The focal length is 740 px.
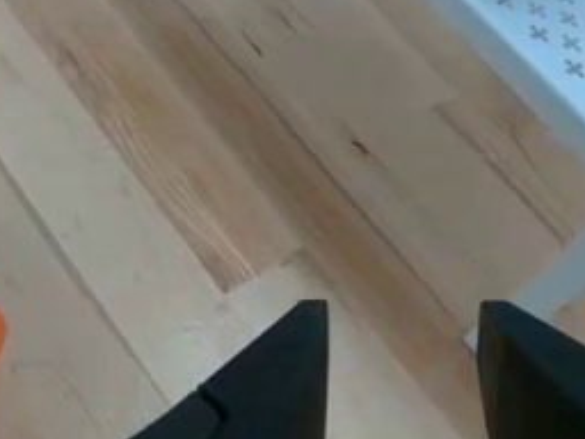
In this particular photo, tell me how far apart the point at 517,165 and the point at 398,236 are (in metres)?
0.09

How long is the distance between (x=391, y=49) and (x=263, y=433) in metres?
0.36

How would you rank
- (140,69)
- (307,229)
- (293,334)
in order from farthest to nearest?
(140,69) > (307,229) > (293,334)

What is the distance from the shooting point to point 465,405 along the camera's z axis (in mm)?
312

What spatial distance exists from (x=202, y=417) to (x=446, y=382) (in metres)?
0.26

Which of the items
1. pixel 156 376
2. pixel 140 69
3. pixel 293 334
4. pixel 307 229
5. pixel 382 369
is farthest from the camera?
pixel 140 69

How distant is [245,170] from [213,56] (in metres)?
0.07

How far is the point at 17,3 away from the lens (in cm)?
36.9

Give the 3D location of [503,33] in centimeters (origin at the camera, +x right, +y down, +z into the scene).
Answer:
(6.6, -5.8, 22.6)

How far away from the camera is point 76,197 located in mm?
322

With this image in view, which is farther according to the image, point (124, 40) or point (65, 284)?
point (124, 40)

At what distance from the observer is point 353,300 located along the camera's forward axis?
0.33 meters

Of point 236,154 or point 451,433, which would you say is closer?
point 451,433

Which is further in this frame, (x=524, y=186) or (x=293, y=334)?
(x=524, y=186)

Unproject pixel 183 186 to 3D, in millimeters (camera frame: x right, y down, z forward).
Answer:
(-48, -15, 337)

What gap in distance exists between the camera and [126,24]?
378mm

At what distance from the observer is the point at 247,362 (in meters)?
0.08

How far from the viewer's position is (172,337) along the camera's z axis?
30.1cm

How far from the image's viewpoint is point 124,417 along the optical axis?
28.1cm

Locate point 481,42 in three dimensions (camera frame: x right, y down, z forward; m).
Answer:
(0.061, -0.057, 0.234)

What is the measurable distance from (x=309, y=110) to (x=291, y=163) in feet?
0.12

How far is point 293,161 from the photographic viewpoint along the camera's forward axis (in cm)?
35.7

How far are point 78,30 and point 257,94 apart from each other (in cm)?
9.2
